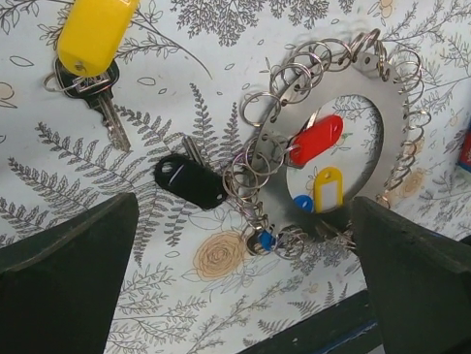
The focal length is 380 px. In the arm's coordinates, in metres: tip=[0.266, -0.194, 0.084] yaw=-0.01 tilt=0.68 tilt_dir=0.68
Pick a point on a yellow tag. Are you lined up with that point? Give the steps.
Yellow tag: pixel (104, 7)
Going straight down, the gripper lands at: (176, 143)
Offset right in the picture ≈ -0.028 m
Offset up in the picture ≈ 0.070 m
Picture right, in the arm's axes = (cos(yaw), sin(yaw)) = (cos(-0.01), sin(-0.01)) = (1.000, -0.010)
Picture up, in the arm's axes = (-sin(yaw), cos(yaw)) = (0.010, 1.000)
Move = offset right * picture right + offset up * picture up = -0.028 * (1.000, -0.010) + 0.070 * (0.010, 1.000) = (-0.027, 0.070) m
Target = tip + move = (0.266, -0.194) + (-0.027, 0.070) = (0.239, -0.124) m
Distance to move = sqrt((-0.027)^2 + 0.070^2) = 0.075 m
Lined up (within 0.02 m)? 0.075 >= 0.02, so no
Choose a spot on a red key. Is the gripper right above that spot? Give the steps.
Red key: pixel (324, 135)
Going straight down, the gripper lands at: (176, 143)
Offset right in the picture ≈ 0.093 m
Offset up in the picture ≈ -0.011 m, after correcting for the viewing angle (in raw pixels, the point is above the landing spot)
Picture right, in the arm's axes = (cos(yaw), sin(yaw)) = (cos(-0.01), sin(-0.01)) = (1.000, -0.010)
Picture up, in the arm's axes = (-sin(yaw), cos(yaw)) = (0.010, 1.000)
Move = offset right * picture right + offset up * picture up = 0.093 * (1.000, -0.010) + (-0.011) * (0.010, 1.000) = (0.093, -0.012) m
Target = tip + move = (0.266, -0.194) + (0.093, -0.012) = (0.359, -0.206) m
Distance to move = sqrt(0.093^2 + (-0.012)^2) = 0.094 m
Lined up (within 0.02 m)? 0.094 >= 0.02, so no
